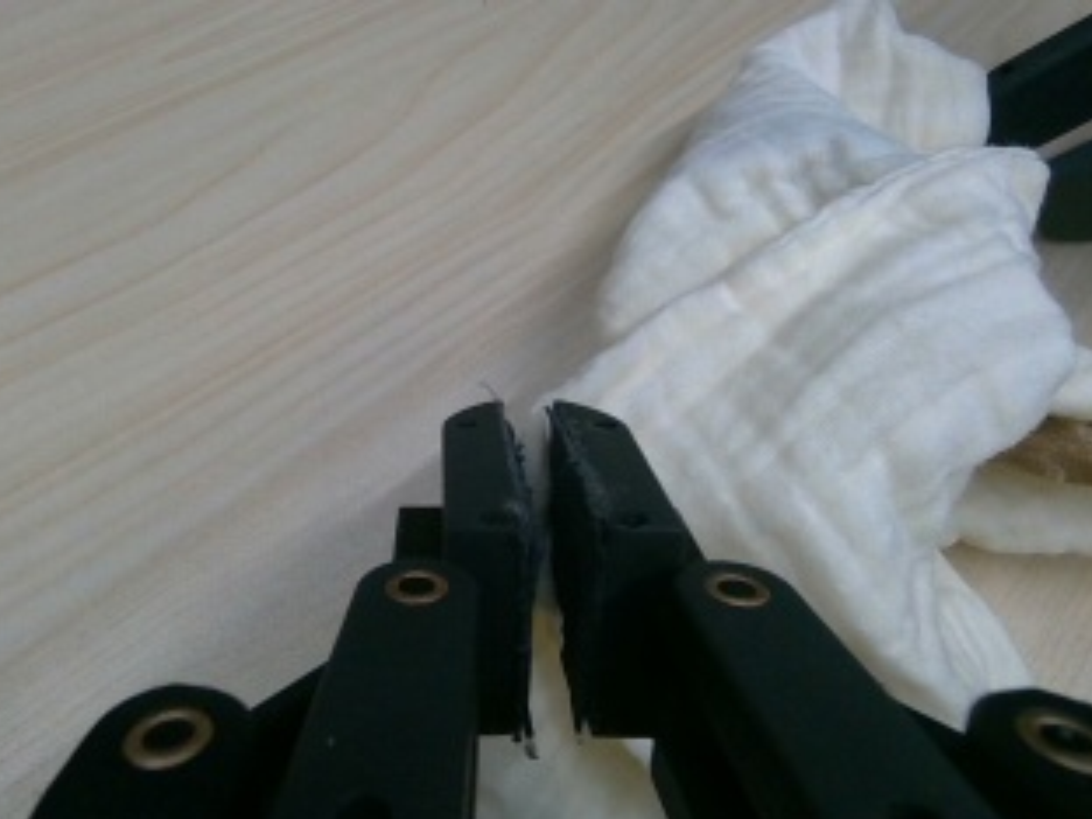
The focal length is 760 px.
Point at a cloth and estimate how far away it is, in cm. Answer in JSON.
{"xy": [841, 358], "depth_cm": 10.7}
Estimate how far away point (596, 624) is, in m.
0.079
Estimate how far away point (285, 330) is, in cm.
17.3
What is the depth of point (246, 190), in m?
0.196
